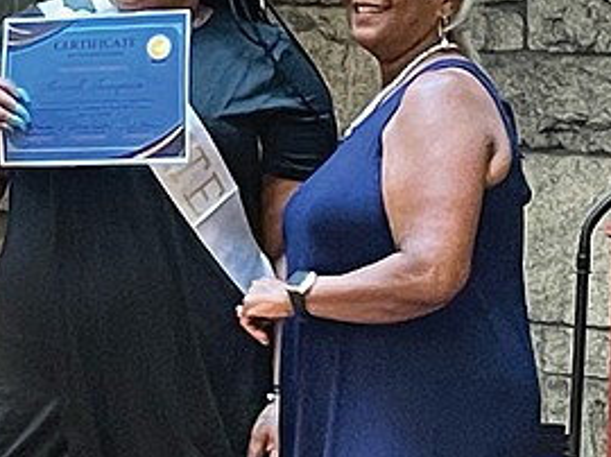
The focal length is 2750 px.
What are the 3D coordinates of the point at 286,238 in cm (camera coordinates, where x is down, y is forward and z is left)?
(1, 330, 2)

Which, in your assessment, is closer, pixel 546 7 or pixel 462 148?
pixel 462 148

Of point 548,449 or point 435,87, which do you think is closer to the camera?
point 435,87

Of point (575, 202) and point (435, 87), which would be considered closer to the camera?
point (435, 87)

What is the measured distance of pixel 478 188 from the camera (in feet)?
10.2

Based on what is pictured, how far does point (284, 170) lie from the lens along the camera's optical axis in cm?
344

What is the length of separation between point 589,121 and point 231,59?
2213mm

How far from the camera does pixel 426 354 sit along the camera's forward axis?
3147 millimetres

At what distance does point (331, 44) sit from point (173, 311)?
267cm

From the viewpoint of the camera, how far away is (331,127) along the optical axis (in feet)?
11.4

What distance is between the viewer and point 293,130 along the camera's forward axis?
3432 mm

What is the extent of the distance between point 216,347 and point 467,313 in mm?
364

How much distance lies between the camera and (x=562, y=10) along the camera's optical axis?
220 inches

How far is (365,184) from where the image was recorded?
10.4 feet

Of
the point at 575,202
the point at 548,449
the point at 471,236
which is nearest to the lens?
the point at 471,236

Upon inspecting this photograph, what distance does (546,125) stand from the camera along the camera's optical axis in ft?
18.4

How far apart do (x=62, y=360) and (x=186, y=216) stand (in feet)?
0.77

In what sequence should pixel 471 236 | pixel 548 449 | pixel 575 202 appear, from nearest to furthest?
1. pixel 471 236
2. pixel 548 449
3. pixel 575 202

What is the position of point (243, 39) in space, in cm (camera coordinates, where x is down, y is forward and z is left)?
(-24, 346, 8)

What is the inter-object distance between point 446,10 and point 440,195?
29 cm

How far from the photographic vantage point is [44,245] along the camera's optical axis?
3.39 meters

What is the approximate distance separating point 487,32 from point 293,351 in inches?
98.6

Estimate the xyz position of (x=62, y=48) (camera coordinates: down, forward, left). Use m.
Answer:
(-0.22, 3.38, 0.30)
